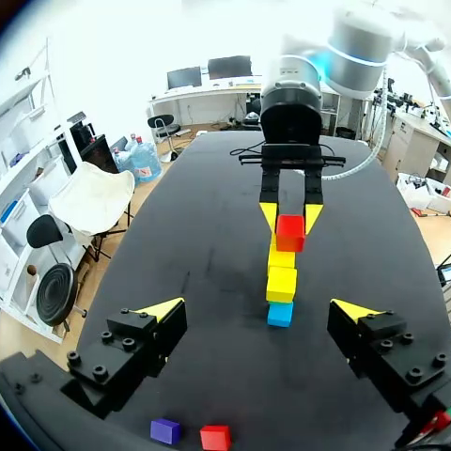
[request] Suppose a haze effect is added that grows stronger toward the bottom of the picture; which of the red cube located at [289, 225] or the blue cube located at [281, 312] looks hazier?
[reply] The blue cube.
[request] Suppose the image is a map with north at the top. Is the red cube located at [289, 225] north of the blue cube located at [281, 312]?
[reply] Yes.
